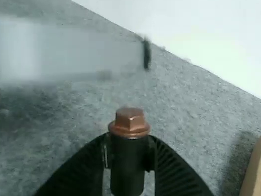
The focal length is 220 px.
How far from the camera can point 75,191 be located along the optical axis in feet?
0.27

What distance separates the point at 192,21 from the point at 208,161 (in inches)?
11.44

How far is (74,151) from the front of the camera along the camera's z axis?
24.2 centimetres

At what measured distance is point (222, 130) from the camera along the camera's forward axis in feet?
1.06

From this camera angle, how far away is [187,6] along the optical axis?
0.44 meters

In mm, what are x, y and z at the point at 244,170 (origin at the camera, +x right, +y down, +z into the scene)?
(141, 90, 271)

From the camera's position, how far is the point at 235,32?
0.41 meters

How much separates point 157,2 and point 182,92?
0.22 meters

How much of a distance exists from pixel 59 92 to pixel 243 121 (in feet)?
0.93

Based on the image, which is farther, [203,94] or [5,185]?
[203,94]

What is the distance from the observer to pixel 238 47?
41.3cm

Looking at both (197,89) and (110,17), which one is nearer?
(197,89)

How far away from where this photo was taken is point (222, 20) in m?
0.41

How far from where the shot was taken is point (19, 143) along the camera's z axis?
236 mm

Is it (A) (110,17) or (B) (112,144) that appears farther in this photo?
(A) (110,17)

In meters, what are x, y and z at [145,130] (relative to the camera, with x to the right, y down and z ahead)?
(0.008, 0.017, 0.114)
